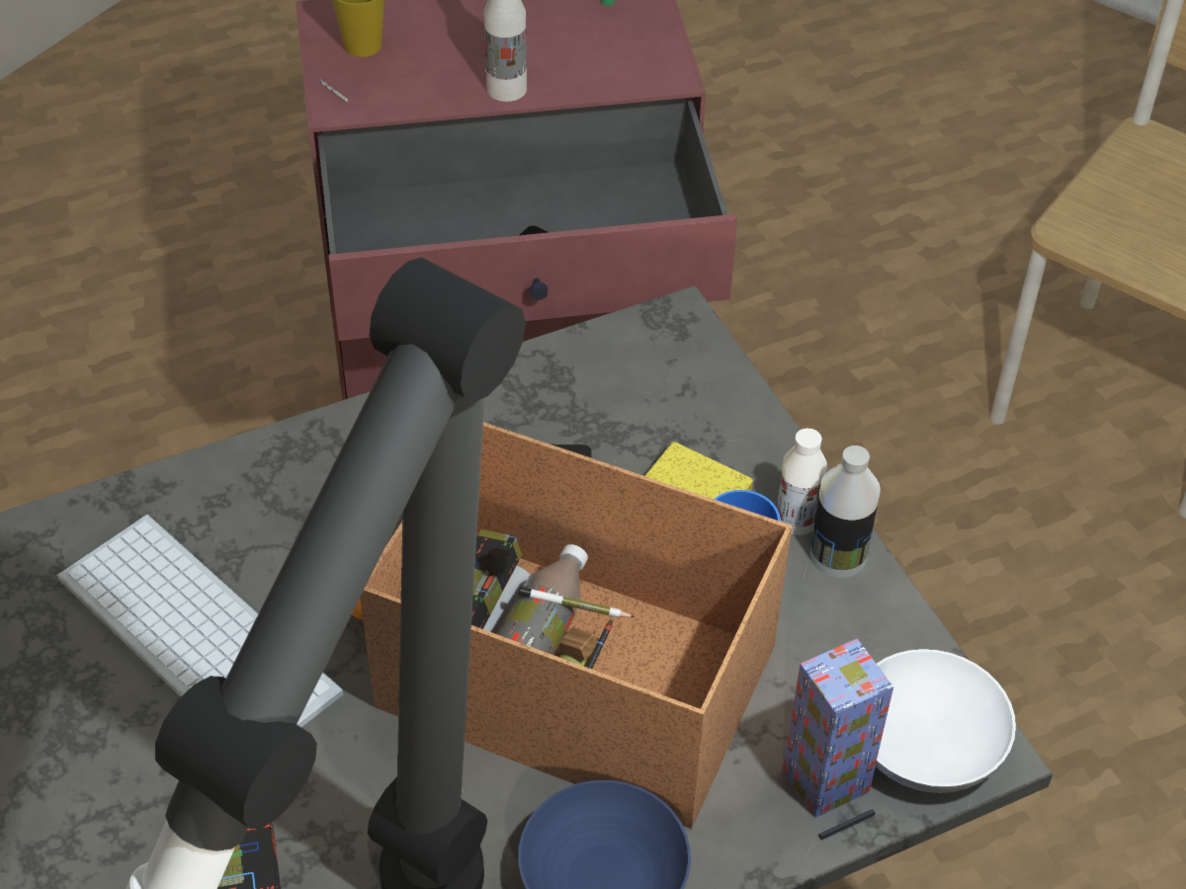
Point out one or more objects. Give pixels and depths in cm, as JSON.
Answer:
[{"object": "keyboard", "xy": [170, 608], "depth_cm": 218.5}, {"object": "box", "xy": [836, 726], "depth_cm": 190.4}]

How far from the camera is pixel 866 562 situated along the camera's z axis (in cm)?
226.5

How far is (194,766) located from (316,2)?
1.831 metres

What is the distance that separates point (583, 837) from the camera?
200.8cm

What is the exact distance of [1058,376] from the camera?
142.67 inches

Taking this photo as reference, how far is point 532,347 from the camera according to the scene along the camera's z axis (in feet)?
8.183

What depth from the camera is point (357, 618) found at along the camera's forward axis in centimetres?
220.0

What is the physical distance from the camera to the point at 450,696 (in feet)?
5.657

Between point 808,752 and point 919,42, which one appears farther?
point 919,42

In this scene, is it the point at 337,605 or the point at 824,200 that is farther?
the point at 824,200

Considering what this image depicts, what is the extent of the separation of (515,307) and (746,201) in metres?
2.561

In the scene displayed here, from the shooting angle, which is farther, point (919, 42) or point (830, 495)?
point (919, 42)

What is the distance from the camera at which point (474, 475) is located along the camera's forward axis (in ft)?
5.086

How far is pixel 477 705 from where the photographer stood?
2024 mm

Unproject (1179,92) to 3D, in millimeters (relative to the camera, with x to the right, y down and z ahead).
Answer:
(1297, -779, 4205)

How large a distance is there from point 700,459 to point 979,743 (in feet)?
1.618

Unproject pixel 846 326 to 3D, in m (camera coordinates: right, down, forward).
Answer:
(0.494, -0.230, 3.706)

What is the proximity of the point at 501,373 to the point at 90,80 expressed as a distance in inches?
117.69
